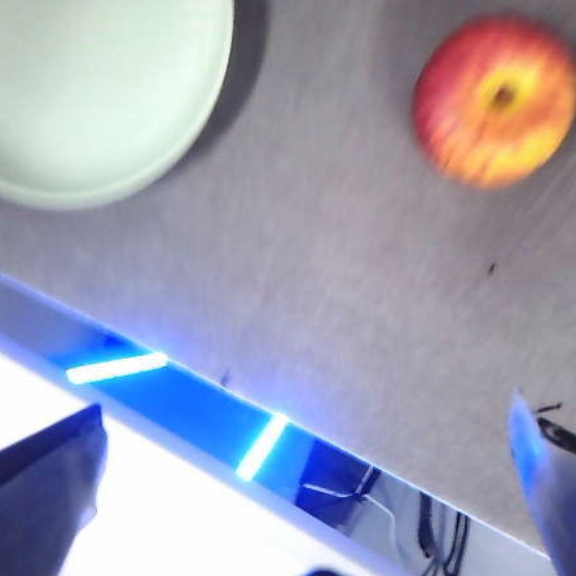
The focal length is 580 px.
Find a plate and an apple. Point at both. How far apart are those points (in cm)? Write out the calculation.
Plate: pixel (64, 104), depth: about 33.7 cm
Apple: pixel (495, 93), depth: about 25.0 cm
Offset in the image plane: about 22.3 cm
Depth offset = 33.7 - 25.0 = 8.7 cm
Distance = sqrt(offset in the image plane^2 + depth offset^2) = sqrt(22.3^2 + 8.7^2) = 23.9 cm
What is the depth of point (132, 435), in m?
0.357
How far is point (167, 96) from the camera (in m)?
0.327
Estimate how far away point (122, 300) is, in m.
0.352
